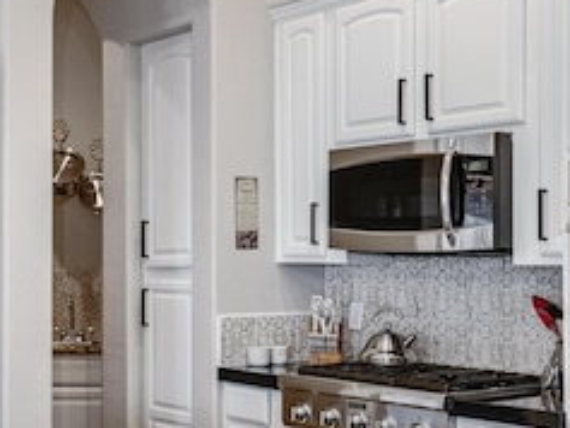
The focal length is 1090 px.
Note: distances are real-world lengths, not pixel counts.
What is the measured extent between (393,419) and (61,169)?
7.78 feet

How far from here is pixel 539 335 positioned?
159 inches

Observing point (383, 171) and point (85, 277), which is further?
point (85, 277)

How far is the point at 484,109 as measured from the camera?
3.85m

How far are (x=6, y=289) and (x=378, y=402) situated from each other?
1.32 m

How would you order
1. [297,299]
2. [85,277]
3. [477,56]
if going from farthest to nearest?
[85,277] > [297,299] > [477,56]

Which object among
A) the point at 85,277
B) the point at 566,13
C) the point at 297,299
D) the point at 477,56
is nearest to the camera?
the point at 566,13

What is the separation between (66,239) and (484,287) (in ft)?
7.15

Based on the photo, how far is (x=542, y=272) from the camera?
4036 mm

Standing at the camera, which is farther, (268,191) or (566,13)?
(268,191)

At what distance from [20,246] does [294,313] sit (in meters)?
1.34

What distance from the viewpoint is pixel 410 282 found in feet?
14.7

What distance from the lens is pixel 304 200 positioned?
14.5ft

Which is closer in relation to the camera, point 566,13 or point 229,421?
point 566,13

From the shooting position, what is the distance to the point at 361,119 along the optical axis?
422 cm

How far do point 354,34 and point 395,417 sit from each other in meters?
1.49

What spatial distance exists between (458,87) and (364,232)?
24.0 inches

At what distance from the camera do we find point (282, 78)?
4518 millimetres

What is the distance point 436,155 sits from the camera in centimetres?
385

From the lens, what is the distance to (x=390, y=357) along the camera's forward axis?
4323mm

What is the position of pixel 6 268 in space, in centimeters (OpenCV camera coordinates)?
(-96, 18, 366)

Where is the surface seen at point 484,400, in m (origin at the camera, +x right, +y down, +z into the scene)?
(0.60, 0.57, 3.45)

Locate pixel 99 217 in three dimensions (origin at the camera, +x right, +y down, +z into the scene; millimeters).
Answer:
(-944, 16, 5516)
